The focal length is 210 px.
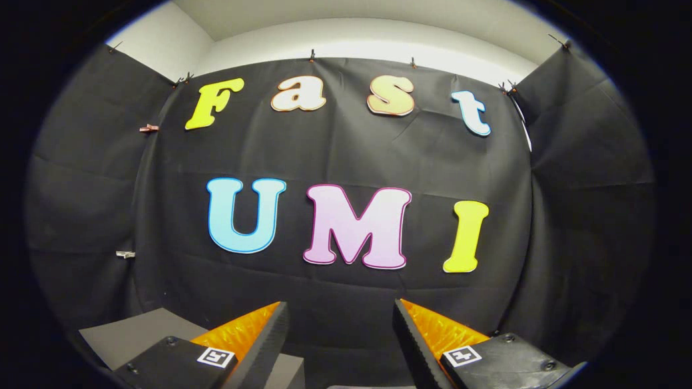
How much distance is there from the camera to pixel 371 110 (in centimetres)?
77.9

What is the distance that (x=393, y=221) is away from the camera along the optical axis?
0.718 metres

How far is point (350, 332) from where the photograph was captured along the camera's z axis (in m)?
0.658

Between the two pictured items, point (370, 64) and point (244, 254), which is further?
point (370, 64)

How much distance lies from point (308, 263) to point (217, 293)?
1.473 feet

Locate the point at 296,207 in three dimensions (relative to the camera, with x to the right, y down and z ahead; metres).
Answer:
(-0.174, 0.050, 0.734)

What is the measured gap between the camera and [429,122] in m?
0.765

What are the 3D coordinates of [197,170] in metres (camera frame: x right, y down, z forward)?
(-0.624, -0.133, 0.741)

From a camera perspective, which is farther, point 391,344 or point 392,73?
point 392,73

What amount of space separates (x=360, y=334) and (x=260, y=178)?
78.6 centimetres

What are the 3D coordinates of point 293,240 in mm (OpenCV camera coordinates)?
(-184, 181, 719)

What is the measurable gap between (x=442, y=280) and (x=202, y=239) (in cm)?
96.4

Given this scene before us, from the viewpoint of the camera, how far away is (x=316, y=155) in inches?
29.87

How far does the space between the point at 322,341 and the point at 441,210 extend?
74.9 cm

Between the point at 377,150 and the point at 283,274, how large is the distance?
617 millimetres

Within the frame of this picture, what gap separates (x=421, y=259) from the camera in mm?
694

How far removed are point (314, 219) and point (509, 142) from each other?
37.48 inches

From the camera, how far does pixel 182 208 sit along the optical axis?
72.2 cm

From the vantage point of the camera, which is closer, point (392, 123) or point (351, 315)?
point (351, 315)

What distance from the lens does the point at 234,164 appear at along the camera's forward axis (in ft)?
2.455

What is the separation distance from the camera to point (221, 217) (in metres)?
0.720
